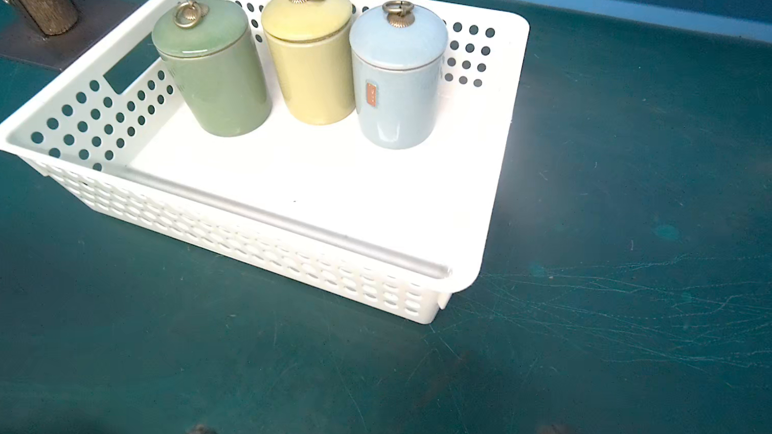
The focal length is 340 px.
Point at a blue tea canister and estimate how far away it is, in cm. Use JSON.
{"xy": [396, 33], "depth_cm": 27.1}
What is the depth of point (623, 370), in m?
0.242
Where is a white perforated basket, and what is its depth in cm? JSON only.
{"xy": [366, 220], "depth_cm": 30.4}
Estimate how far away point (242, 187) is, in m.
0.322
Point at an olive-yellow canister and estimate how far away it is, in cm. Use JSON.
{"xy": [308, 14], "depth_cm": 28.7}
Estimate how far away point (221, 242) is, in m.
0.268
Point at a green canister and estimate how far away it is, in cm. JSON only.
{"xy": [203, 39], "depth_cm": 27.9}
